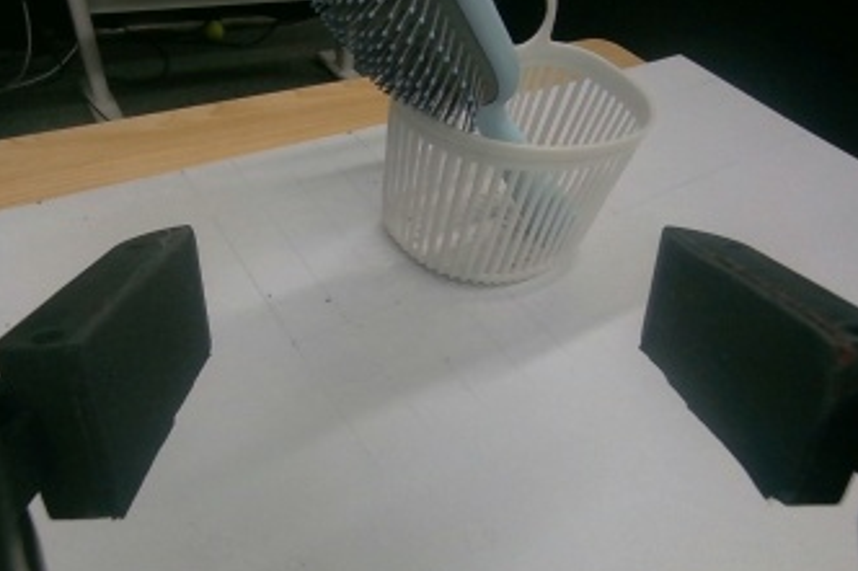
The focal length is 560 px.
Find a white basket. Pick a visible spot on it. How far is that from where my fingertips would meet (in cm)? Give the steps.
Where the fingertips would meet: pixel (423, 270), depth ≈ 10.8 cm
White basket: pixel (476, 220), depth ≈ 27.6 cm
Ahead = object depth - fingertip depth = 27.6 - 10.8 = 16.8 cm
Right of the fingertips ≈ 3.4 cm
Down from the fingertips ≈ -3.2 cm
Total distance = sqrt(ahead^2 + right^2 + down^2) = sqrt(16.8^2 + 3.4^2 + (-3.2)^2) = 17.4 cm
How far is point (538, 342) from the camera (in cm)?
29.4
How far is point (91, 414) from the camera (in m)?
0.067
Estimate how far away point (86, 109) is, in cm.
149.1
